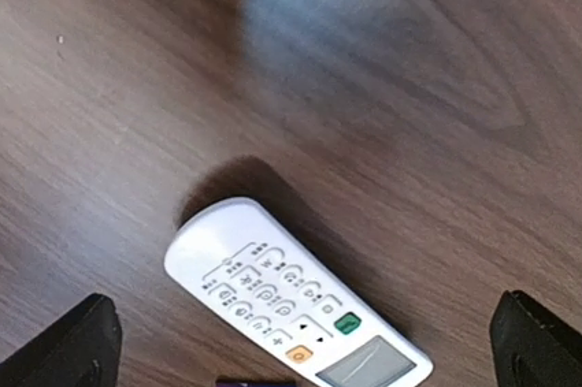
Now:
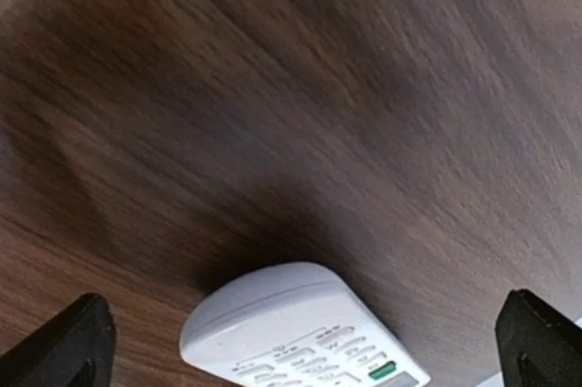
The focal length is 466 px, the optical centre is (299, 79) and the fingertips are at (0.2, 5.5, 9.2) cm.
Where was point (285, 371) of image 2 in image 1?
[247, 298]
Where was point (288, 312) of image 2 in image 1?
[222, 226]
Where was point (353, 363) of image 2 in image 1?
[305, 300]
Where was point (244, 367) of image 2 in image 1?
[210, 284]
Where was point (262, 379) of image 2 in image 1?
[229, 302]
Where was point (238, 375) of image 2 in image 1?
[209, 294]
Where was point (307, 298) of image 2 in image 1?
[232, 212]
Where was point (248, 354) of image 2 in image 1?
[208, 268]
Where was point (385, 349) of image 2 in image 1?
[334, 292]
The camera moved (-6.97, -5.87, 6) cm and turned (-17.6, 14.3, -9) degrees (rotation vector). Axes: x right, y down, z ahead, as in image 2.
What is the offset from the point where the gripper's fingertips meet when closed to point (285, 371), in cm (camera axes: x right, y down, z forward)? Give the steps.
In image 1: (247, 298)
Lens distortion: too large to triangulate
Estimated depth ≈ 11.5 cm
Right of the camera ≈ -0.4 cm
Down from the camera ≈ 8.4 cm
Offset = (right, down, depth) - fingertips = (-0.4, 8.4, 11.5) - (0.2, 5.5, 9.2) = (-0.6, 2.9, 2.3) cm
Between the fingers? no
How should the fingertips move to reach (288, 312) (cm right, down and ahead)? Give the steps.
In image 1: (222, 226)
Lens distortion: large, but it mostly cancels out here
Without the rotation = (222, 226) rotated by (17.6, -14.3, 9) degrees = (89, 60)
Disparity in y = 60 - 312 = -252 px
Pixels from centre = 60 - 79 = -19 px
Depth = (focal length · move down - pixels from centre · move ahead) / disparity = (466 · (-5.87) - (-19) · 6) / (-252) = (-2735.42 - (-114)) / (-252) = -2621.42 / (-252) = 10.4 cm
Right of the camera ≈ -0.3 cm
Down from the camera ≈ 5.7 cm
Offset = (right, down, depth) - fingertips = (-0.3, 5.7, 10.4) - (0.2, 5.5, 9.2) = (-0.5, 0.2, 1.2) cm
Between the fingers? maybe
